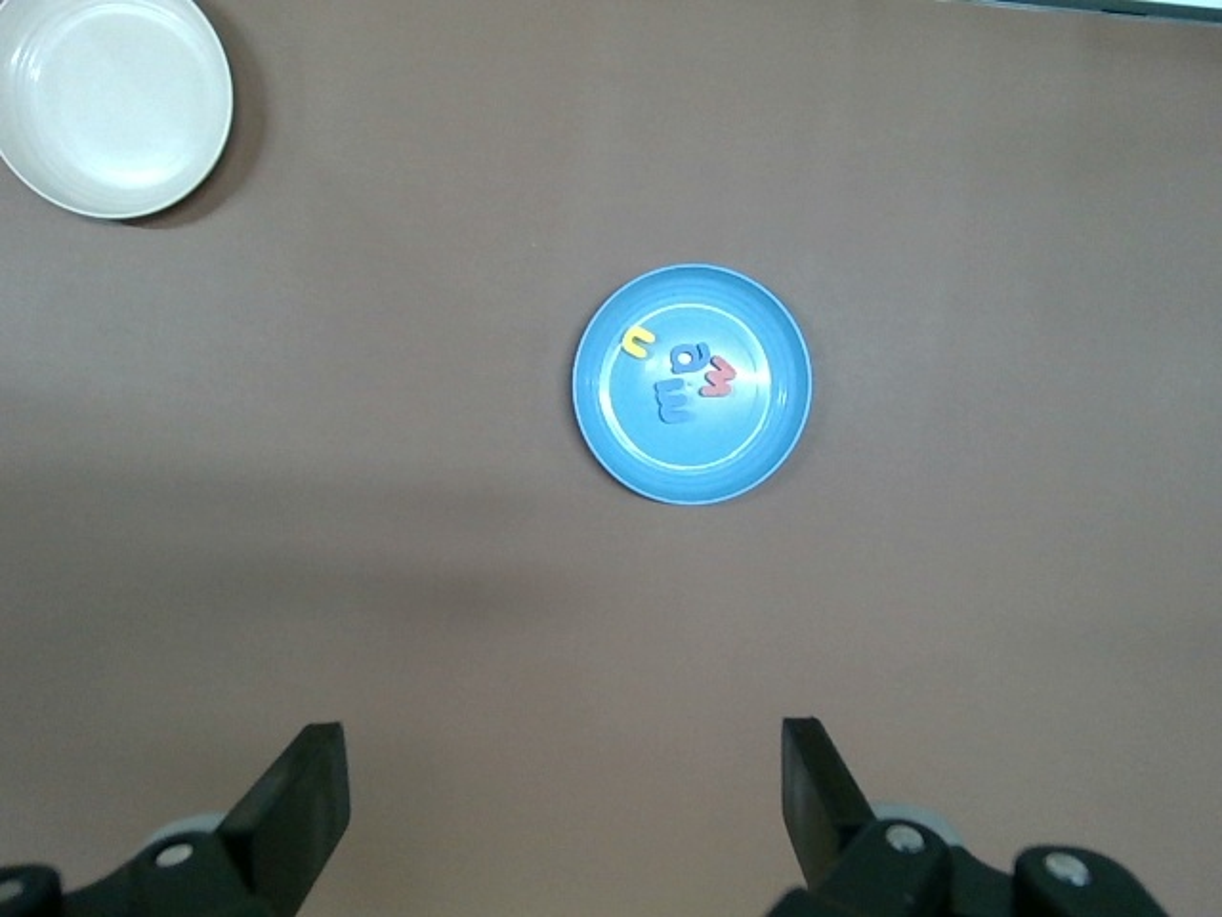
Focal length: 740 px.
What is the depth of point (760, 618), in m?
0.649
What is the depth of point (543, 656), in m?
0.649
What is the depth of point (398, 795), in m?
0.657
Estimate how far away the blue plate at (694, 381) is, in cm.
61.6
